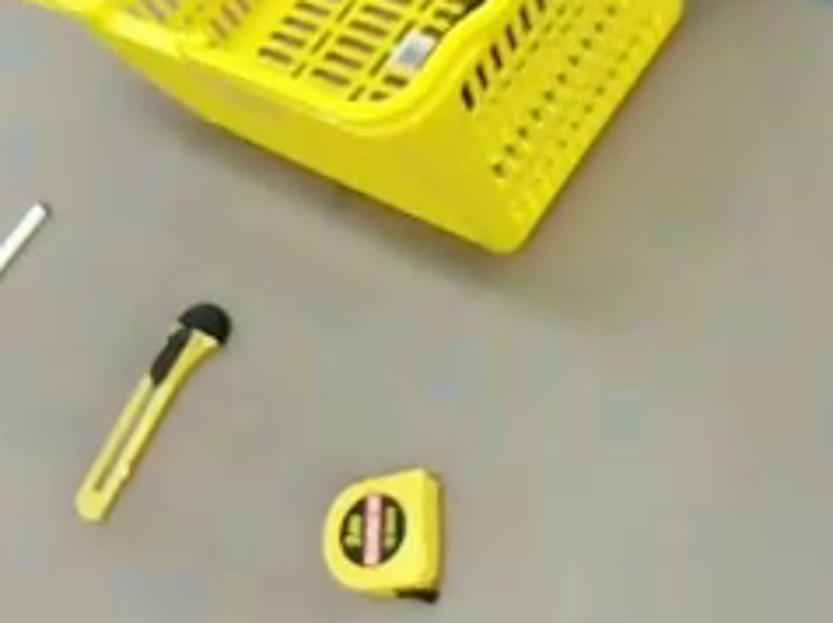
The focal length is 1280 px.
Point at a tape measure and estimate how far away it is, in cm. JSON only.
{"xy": [379, 537], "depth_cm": 62.4}
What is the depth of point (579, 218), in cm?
69.4
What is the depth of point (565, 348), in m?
0.664
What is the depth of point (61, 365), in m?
0.755
